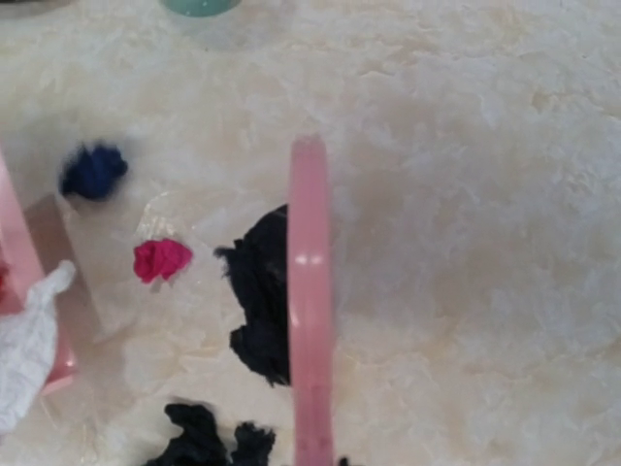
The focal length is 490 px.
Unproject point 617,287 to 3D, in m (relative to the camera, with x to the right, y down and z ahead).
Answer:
(0.242, 0.042, 0.345)

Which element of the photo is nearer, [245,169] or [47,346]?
[47,346]

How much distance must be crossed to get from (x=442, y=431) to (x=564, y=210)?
0.188m

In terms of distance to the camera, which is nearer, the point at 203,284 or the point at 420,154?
the point at 203,284

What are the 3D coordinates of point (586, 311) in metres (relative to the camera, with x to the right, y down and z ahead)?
(0.209, 0.058, 0.337)

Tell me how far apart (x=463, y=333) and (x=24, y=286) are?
26.6 cm

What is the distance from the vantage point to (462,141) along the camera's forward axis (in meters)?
0.352

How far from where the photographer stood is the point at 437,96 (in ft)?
1.171

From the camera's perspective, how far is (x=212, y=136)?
0.327m

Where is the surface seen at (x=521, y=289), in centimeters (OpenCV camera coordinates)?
(15.3, 4.0, 33.3)

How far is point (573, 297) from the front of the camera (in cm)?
33.8

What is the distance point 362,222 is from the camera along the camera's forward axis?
0.328m

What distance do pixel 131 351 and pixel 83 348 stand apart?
0.100ft

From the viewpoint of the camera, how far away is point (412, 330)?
31.7cm

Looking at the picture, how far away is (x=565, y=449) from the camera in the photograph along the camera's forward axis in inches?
12.31

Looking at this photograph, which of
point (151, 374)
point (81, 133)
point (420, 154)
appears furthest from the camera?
point (420, 154)

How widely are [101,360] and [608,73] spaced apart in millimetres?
466

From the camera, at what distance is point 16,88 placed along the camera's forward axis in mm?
316

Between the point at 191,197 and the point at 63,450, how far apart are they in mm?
180

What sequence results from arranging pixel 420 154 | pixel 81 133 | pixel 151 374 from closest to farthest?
pixel 151 374
pixel 81 133
pixel 420 154

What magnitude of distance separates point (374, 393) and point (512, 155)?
0.203m

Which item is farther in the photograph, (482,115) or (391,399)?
(482,115)

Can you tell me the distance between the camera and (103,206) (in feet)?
1.008
